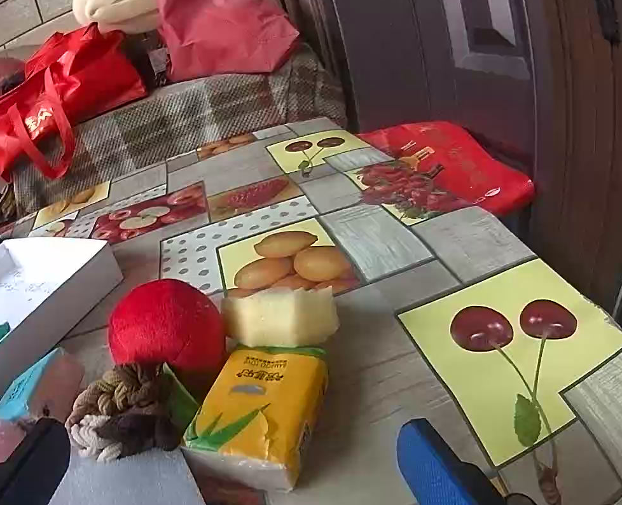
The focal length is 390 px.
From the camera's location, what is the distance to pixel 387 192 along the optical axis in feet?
1.28

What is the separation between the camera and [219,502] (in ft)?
0.49

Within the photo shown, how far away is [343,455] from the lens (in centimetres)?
16.6

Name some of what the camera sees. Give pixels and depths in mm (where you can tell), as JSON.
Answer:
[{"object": "red plush strawberry", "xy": [168, 331], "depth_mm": 184}, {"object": "yellow tissue pack", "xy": [264, 417], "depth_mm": 159}, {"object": "braided rope knot", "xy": [121, 404]}]

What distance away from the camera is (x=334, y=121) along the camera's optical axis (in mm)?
778

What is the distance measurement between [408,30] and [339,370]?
2.518 ft

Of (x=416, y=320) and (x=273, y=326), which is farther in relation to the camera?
(x=416, y=320)

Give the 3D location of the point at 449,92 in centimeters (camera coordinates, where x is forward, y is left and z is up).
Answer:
(71.9, -29.2, 32.7)

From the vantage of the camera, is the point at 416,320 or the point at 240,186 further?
the point at 240,186

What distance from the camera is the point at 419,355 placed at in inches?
8.36

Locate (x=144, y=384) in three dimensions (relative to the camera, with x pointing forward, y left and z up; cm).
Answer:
(16.6, 7.8, -6.2)

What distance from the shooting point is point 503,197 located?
559mm

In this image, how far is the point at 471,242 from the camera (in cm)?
28.9

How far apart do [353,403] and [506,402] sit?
3.22 inches

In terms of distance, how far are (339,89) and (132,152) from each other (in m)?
0.44

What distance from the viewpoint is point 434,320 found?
23.4cm

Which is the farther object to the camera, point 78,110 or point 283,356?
point 78,110
